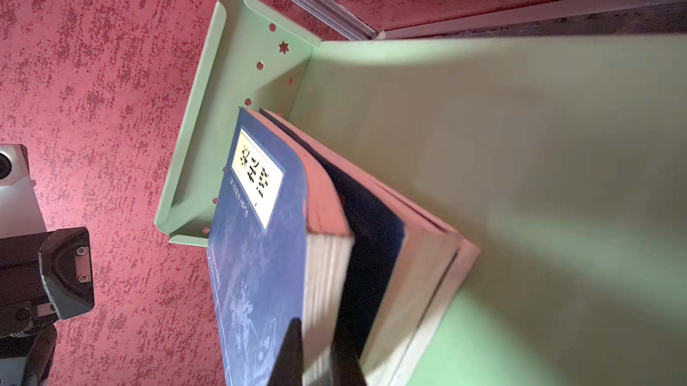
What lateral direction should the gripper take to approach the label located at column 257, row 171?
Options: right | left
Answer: left
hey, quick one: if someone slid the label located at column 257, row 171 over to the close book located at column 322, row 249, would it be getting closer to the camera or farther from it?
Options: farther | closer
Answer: closer
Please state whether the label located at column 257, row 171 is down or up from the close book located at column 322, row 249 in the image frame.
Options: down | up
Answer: up
